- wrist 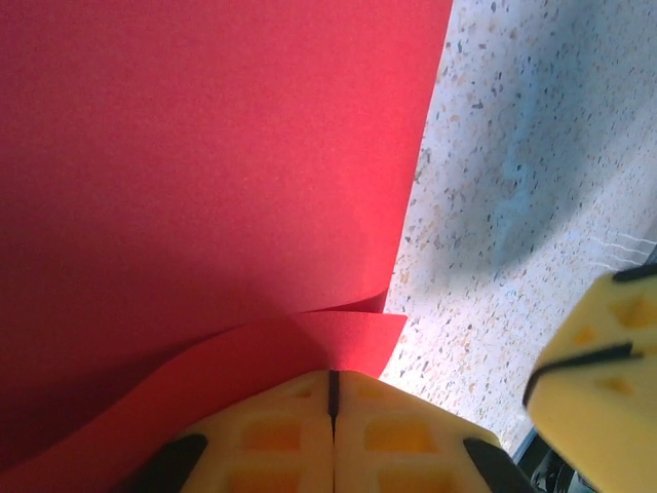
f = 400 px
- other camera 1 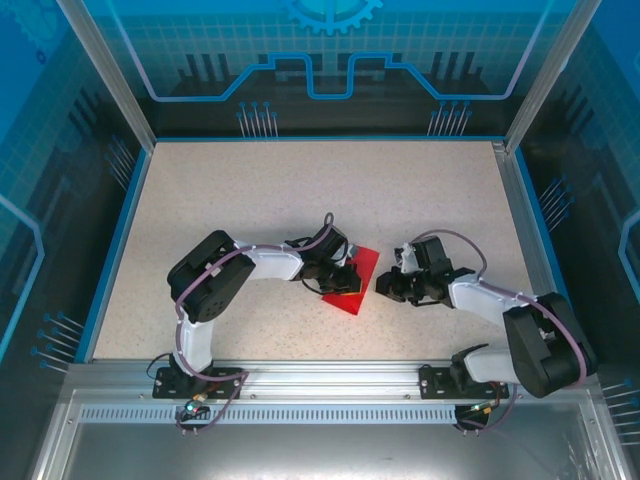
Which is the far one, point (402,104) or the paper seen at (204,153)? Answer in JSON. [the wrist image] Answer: {"result": "point (402,104)"}
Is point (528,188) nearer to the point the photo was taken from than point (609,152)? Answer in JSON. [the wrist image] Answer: {"result": true}
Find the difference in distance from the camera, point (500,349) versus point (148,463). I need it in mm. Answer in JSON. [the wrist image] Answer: {"result_mm": 107}
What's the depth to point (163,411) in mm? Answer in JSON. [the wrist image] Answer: {"result_mm": 63}
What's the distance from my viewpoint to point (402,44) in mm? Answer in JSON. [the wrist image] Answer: {"result_mm": 77}
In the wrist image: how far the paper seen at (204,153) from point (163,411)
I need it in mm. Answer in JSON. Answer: {"result_mm": 41}
